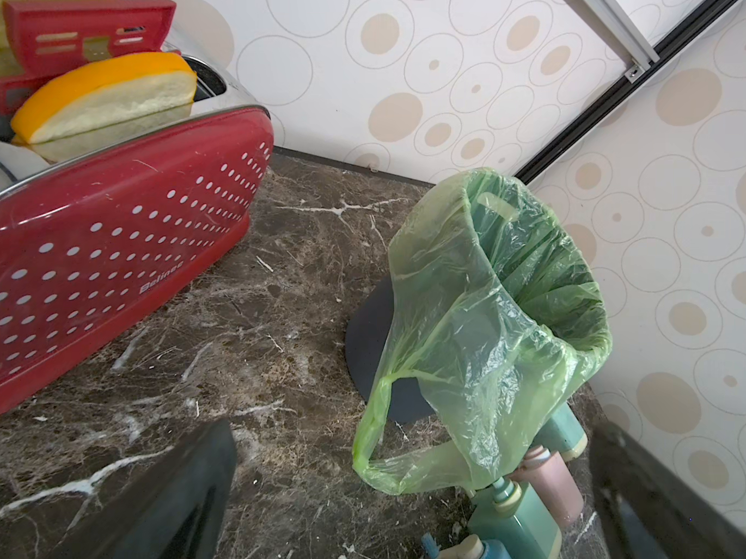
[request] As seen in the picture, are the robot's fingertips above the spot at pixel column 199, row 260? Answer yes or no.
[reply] No.
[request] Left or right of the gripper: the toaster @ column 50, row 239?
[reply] Left.
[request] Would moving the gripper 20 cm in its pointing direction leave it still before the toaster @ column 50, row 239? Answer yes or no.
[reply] No.
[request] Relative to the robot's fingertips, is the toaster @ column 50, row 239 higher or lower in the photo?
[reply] Higher.
